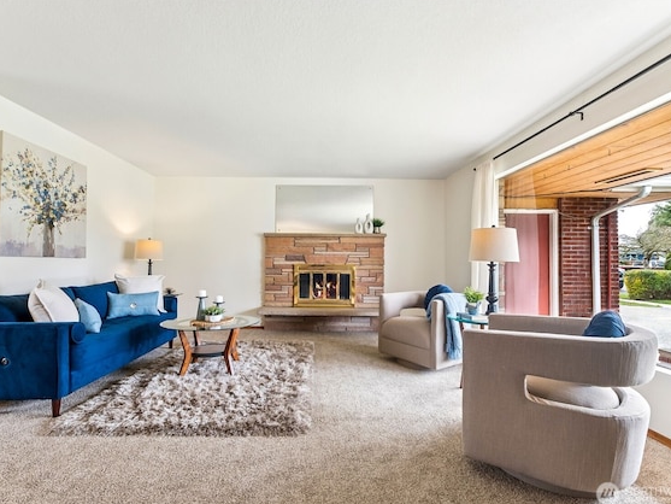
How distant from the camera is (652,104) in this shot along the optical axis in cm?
229

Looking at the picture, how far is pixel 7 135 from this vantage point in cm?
289

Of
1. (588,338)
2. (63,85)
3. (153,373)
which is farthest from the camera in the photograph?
(153,373)

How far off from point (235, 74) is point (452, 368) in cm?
328

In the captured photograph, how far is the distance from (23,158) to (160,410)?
2.61 m

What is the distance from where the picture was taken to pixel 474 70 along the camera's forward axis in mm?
2470

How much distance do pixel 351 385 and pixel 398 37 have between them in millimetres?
2600

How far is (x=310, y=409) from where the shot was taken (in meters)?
2.50

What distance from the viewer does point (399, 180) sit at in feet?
19.2

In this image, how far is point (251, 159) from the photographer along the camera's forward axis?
15.4 ft

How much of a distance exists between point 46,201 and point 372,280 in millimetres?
4285

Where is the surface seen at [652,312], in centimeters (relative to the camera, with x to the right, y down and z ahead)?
(253, 49, 291)

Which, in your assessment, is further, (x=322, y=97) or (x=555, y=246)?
(x=555, y=246)

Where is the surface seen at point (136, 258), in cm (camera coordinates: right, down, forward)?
(-276, 9, 475)

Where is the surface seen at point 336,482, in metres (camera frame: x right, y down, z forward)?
(0.00, 1.12, 1.70)

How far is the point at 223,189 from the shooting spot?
5630 mm

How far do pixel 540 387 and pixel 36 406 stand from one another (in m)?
3.31

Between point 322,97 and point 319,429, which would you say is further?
point 322,97

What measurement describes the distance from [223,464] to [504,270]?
356 centimetres

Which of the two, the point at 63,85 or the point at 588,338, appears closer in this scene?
the point at 588,338

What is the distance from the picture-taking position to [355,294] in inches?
223

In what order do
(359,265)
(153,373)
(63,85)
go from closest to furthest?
(63,85) < (153,373) < (359,265)

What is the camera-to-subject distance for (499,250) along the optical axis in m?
3.05
